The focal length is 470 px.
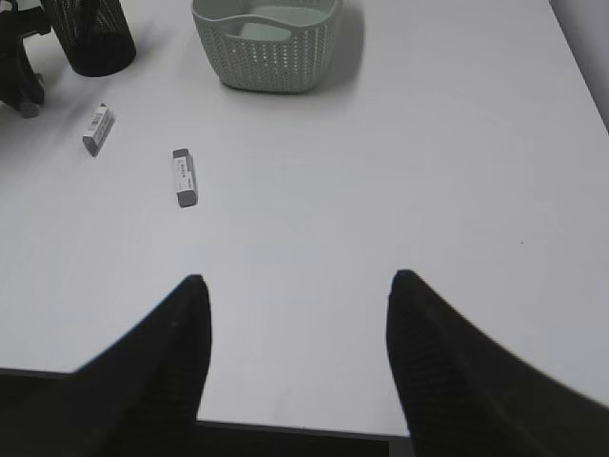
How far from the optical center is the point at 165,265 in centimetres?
38.2

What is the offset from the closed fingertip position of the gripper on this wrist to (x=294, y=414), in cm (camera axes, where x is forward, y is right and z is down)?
(18.8, -0.7, 10.9)

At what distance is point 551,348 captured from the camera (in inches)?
13.06

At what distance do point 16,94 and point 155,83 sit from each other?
13.6 cm

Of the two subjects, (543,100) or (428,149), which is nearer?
(428,149)

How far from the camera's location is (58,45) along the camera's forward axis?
574mm

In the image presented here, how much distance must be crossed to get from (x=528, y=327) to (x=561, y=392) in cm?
30.4

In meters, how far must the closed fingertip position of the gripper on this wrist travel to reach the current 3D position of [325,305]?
0.240

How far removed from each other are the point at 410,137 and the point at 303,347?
23.9 cm

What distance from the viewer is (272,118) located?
0.487 m

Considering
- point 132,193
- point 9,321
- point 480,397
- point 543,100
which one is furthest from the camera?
point 543,100

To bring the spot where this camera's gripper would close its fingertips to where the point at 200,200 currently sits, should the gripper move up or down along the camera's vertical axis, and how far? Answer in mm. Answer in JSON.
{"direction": "up", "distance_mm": 35}

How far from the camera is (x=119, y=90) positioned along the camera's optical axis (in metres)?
0.519

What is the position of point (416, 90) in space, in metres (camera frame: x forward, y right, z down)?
(0.507, 0.119, -0.130)

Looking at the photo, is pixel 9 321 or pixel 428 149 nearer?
pixel 9 321

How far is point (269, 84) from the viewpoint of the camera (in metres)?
0.496

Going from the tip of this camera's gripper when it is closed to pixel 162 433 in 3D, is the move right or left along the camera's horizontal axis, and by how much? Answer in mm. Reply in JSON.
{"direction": "left", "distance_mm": 24}

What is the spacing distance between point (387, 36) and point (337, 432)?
449 millimetres

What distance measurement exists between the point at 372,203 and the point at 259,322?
146 mm

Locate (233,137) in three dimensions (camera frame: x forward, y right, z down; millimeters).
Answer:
(470, -73, -74)

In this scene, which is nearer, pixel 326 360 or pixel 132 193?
pixel 326 360

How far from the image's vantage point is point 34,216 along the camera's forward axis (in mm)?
414

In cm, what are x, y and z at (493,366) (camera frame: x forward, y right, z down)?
(7.7, 3.1, 2.5)

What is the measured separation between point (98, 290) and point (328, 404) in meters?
0.198

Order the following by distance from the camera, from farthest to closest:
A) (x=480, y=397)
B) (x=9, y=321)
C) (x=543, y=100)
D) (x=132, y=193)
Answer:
(x=543, y=100) > (x=132, y=193) > (x=9, y=321) > (x=480, y=397)

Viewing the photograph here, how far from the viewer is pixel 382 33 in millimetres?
573

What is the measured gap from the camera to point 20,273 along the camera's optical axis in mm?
380
